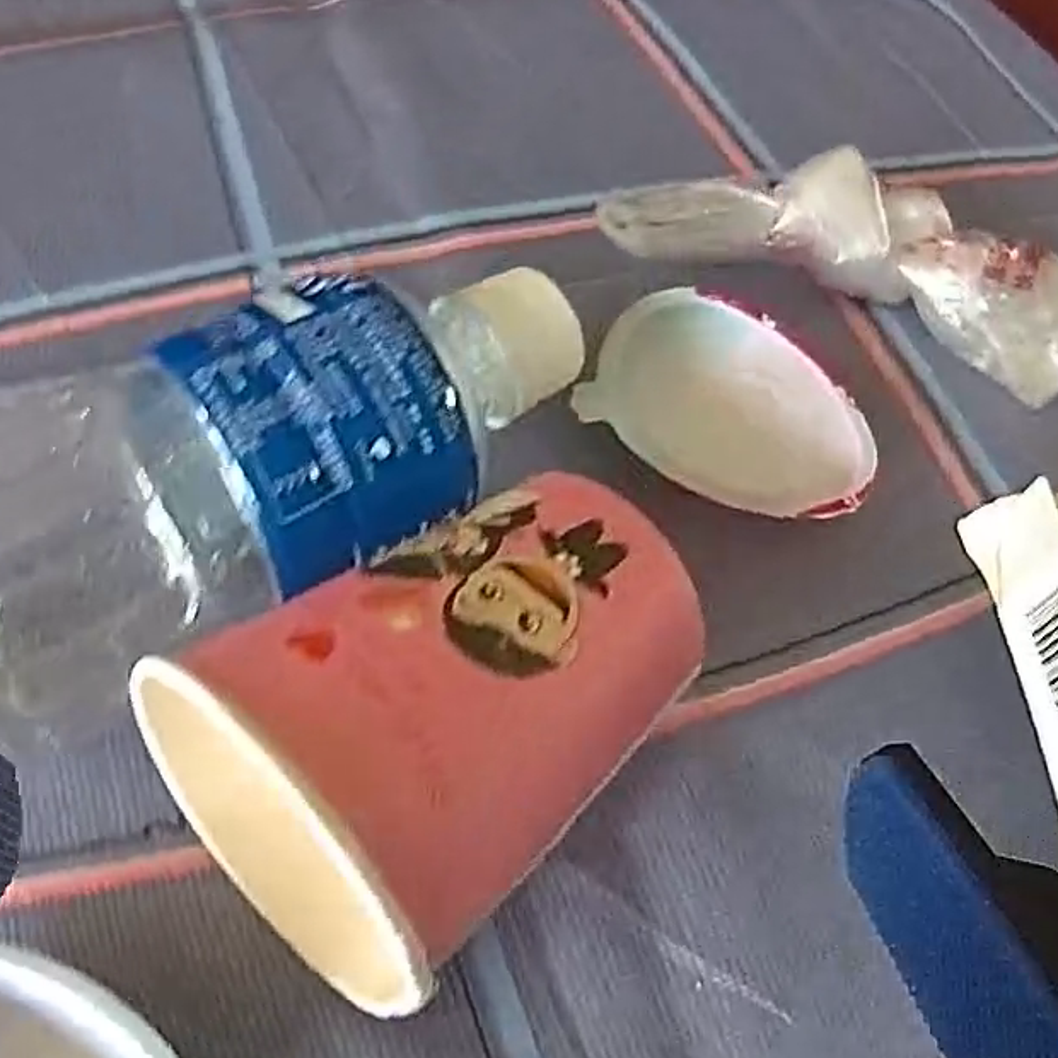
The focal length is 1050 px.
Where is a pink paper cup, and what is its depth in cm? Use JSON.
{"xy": [374, 751], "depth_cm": 14.2}
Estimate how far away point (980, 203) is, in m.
0.331
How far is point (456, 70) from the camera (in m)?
0.353
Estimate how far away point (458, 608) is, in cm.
16.2
